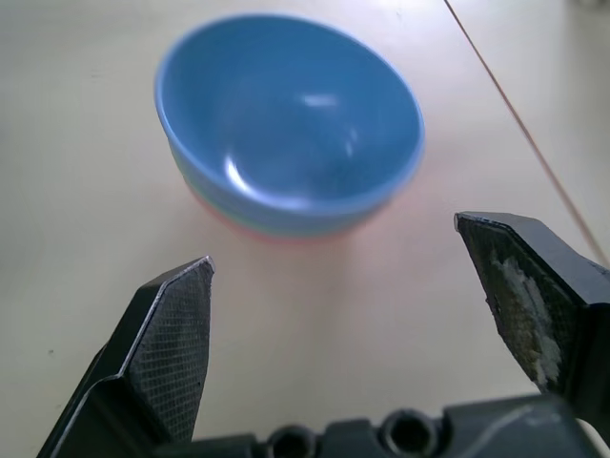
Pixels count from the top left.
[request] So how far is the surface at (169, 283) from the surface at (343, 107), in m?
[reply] 0.179
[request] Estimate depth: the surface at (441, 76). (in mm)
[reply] 306
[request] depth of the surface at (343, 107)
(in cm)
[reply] 22.7
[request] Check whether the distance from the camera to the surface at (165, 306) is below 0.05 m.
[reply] nope
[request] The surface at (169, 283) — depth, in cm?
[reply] 7.9
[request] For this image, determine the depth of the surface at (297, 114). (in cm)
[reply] 23.0
